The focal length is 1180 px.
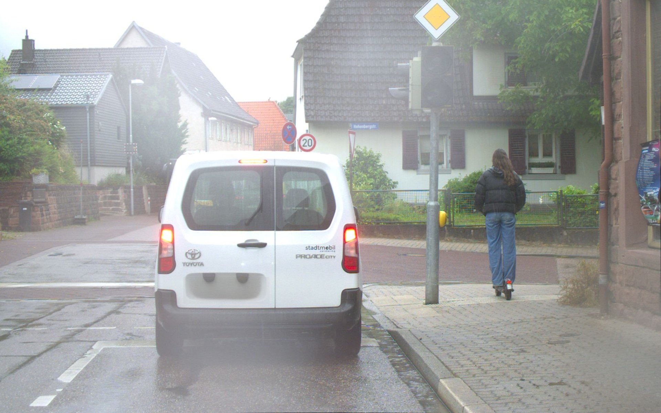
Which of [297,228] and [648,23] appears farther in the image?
[648,23]

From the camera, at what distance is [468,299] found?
14.9m

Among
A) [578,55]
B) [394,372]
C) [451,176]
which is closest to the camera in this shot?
[394,372]

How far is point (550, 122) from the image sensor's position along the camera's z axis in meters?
36.1

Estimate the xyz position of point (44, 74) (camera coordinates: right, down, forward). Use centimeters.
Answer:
(-1402, -628, 5837)

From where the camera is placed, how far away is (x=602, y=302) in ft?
42.3

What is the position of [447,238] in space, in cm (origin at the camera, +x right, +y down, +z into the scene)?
(288, 86, 2850)

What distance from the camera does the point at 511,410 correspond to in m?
7.46

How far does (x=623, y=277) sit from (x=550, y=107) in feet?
84.0

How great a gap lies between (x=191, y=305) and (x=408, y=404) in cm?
228

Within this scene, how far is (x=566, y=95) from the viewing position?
1388 inches

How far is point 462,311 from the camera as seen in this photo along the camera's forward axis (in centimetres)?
1403

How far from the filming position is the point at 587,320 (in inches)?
467

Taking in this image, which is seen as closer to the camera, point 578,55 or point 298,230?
point 298,230

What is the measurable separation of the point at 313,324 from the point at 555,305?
200 inches

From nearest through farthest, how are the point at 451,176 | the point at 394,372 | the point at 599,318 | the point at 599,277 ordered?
the point at 394,372, the point at 599,318, the point at 599,277, the point at 451,176

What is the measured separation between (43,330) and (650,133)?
6527 mm

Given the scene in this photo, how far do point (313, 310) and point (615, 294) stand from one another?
3554 millimetres

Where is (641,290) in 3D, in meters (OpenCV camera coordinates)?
(2.95, 0.82, 11.11)

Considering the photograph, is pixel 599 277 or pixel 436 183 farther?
pixel 436 183

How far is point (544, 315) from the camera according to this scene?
12686 millimetres

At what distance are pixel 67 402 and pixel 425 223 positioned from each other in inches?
825

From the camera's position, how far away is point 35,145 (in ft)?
132
